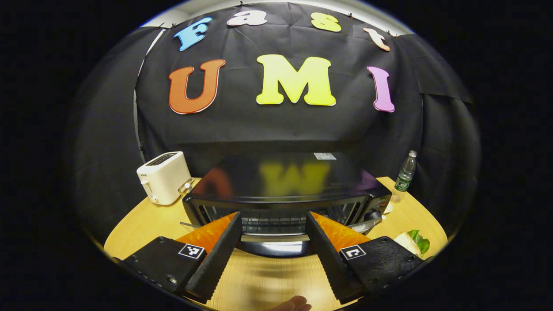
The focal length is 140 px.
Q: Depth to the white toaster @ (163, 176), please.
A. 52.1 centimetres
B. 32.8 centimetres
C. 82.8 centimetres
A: B
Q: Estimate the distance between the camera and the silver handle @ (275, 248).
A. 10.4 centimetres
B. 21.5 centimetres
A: B
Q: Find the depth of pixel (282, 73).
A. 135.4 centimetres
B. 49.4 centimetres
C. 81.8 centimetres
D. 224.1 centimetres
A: B
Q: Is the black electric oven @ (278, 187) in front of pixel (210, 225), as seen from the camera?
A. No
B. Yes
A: A
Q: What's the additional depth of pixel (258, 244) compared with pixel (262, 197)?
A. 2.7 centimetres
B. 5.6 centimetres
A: B
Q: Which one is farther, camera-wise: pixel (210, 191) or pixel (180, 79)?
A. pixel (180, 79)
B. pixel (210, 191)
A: A
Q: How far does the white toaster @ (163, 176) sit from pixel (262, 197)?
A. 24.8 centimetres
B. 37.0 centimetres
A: B
